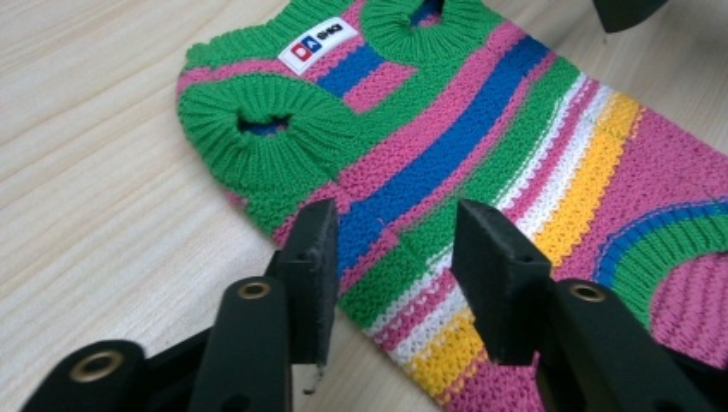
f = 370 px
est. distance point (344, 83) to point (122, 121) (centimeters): 9.3
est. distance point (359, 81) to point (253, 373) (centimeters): 14.0
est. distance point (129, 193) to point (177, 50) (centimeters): 7.4
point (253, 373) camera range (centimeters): 5.1
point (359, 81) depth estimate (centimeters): 16.6
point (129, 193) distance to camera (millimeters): 139
